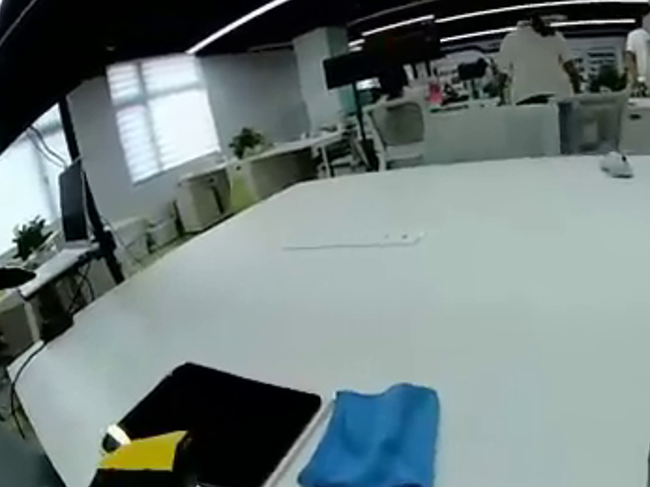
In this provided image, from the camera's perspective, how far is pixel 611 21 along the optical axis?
4063 millimetres

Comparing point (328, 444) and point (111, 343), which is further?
point (111, 343)

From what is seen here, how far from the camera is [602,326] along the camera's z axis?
0.306 meters

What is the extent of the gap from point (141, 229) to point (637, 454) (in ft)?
17.471

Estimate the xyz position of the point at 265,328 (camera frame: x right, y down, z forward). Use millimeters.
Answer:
(-80, 109, 502)

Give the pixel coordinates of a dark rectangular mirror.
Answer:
(218, 424)

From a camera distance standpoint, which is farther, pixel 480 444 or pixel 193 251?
pixel 193 251

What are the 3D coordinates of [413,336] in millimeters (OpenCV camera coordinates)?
(91, 97, 397)

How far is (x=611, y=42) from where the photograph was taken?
4.208 metres

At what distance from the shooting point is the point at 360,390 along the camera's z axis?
13.44 inches

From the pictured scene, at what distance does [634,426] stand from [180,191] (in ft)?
17.905

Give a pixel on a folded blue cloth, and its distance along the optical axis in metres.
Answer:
(375, 444), 0.251 metres

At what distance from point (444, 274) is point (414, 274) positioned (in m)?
0.043

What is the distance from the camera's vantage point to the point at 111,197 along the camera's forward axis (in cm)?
461.7

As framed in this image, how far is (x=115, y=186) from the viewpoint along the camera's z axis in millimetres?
4654

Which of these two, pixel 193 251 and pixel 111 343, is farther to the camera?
pixel 193 251

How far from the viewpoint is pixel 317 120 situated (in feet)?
20.577

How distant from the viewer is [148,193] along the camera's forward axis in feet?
16.449

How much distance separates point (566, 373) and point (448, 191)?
2.097 feet
